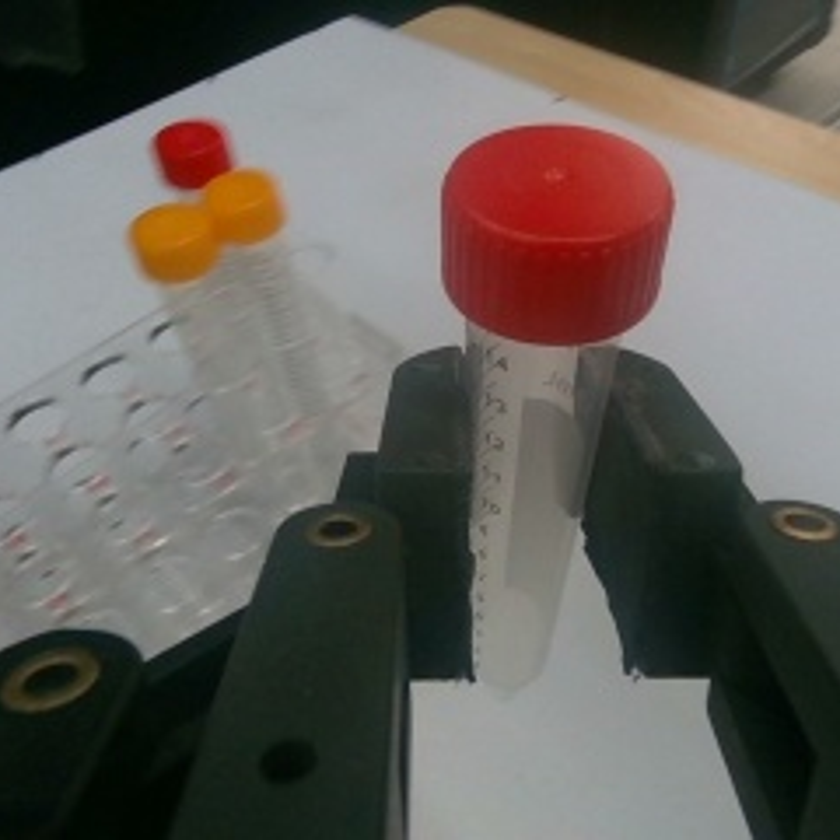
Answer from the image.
To pick up the orange cap at 243,201, how wide is it across (centimeters)? Just the number. -> 1.7
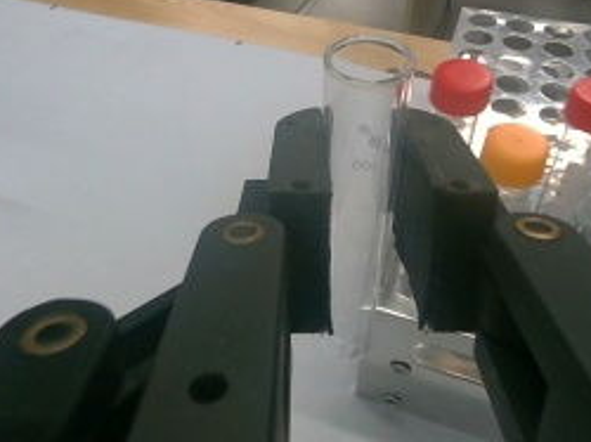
To pick up the red cap at 462,79, how wide is it across (centimeters)? Just the number. -> 2.0
